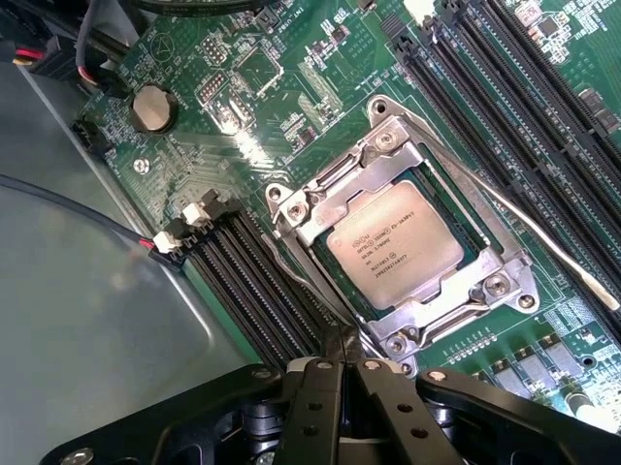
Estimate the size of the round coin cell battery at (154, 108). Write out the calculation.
Actual span ≈ 2.1 cm
Endpoints: (146, 133), (161, 88)
Span in pixels = √((161 − 146)² + (133 − 88)²) = 47 px
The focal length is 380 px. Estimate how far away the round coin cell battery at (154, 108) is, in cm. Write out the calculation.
Depth = focal length × actual span ÷ span in pixels = 380 × 2.1 ÷ 47 = 17.0 cm
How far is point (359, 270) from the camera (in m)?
0.15
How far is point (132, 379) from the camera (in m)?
0.14
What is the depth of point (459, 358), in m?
0.16
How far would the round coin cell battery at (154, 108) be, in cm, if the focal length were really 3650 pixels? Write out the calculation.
Depth = focal length × actual span ÷ span in pixels = 3650 × 2.1 ÷ 47 = 163.1 cm
